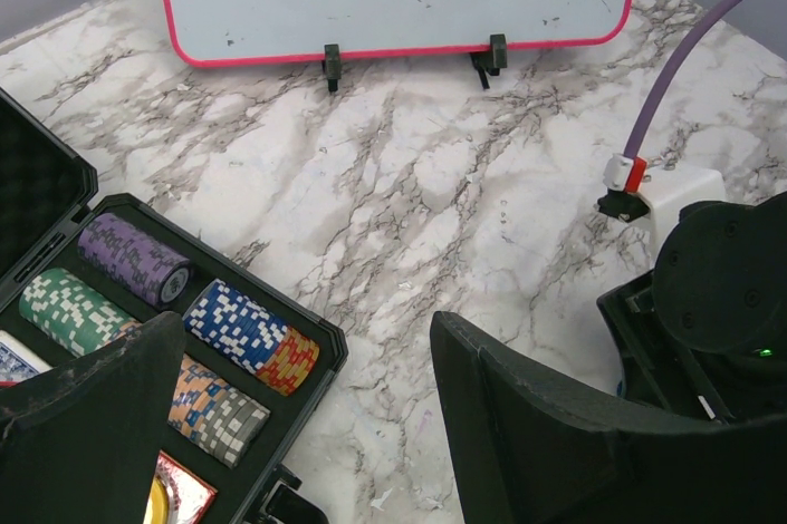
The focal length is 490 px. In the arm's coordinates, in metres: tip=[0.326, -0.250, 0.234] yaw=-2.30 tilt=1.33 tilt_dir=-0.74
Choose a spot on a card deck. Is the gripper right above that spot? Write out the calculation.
Card deck: at (6, 355)
Going straight down, the gripper lands at: (307, 410)
Gap right in the picture ≈ -0.187 m
Gap up in the picture ≈ 0.030 m
Picture right, in the arm's axes = (cos(yaw), sin(yaw)) = (cos(-2.30), sin(-2.30)) = (-0.666, -0.746)
Picture up, in the arm's axes = (-sin(yaw), cos(yaw)) = (0.746, -0.666)
Move = gap right × picture right + gap up × picture up = -0.187 × (-0.666, -0.746) + 0.030 × (0.746, -0.666) = (0.147, 0.120) m
Target = tip + move = (0.326, -0.250) + (0.147, 0.120) = (0.473, -0.130) m
Length of the move = √(0.147² + 0.120²) = 0.190 m
Lined up (within 0.02 m)? 0.190 ≥ 0.02, so no
